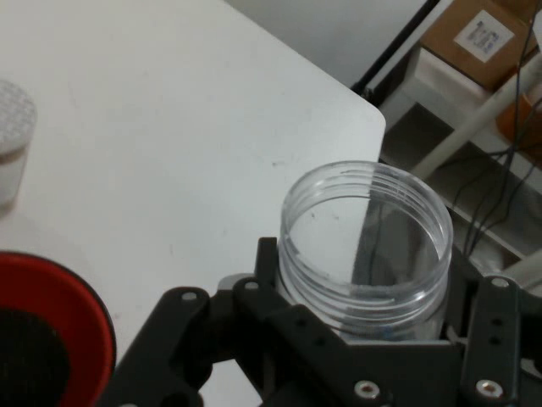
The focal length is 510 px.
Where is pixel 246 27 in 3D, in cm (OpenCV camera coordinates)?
(-4.2, -28.0, 82.3)

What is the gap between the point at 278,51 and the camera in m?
0.830

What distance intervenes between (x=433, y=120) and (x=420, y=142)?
0.503 feet

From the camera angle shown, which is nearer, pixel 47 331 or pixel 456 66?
pixel 47 331

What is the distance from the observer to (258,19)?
125.9 cm

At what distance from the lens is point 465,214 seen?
1.433 meters

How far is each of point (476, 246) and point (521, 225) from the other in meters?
0.154

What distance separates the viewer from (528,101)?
1170mm

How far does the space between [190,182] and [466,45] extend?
1.001m

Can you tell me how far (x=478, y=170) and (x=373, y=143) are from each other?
908mm

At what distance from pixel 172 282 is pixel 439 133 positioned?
4.301 ft

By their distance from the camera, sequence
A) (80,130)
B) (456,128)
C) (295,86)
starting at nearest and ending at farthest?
1. (80,130)
2. (295,86)
3. (456,128)

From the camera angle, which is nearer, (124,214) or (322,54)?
(124,214)

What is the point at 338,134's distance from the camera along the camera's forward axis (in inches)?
31.00

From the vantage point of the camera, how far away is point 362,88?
3.359 feet

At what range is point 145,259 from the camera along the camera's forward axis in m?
0.508

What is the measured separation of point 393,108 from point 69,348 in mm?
1064

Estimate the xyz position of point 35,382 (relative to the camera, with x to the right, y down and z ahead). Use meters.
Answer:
(-0.174, 0.133, 0.381)

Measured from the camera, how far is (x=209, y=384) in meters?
0.472

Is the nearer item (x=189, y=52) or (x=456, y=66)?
(x=189, y=52)

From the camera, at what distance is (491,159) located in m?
1.672

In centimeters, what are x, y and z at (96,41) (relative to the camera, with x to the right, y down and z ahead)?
(-21.8, -20.0, 64.1)

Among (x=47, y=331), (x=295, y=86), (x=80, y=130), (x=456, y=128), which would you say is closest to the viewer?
(x=47, y=331)
